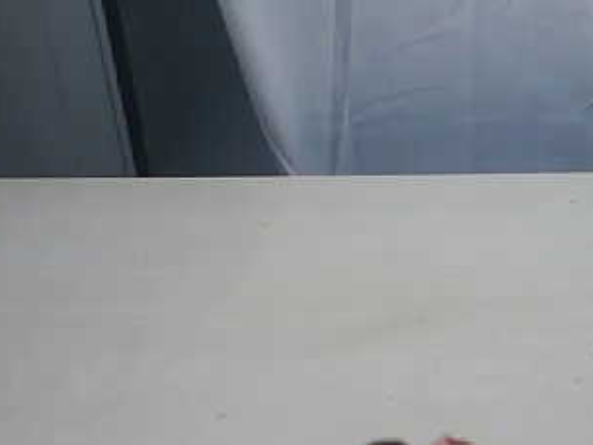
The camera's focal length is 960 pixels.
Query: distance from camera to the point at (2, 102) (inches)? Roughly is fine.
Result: It's roughly 41 inches from the lens.
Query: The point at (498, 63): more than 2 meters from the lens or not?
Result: no
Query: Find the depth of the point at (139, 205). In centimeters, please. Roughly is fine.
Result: Somewhere near 68 centimeters.
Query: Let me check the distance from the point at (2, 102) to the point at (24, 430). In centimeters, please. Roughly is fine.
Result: About 65 centimeters.
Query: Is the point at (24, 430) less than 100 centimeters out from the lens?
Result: yes
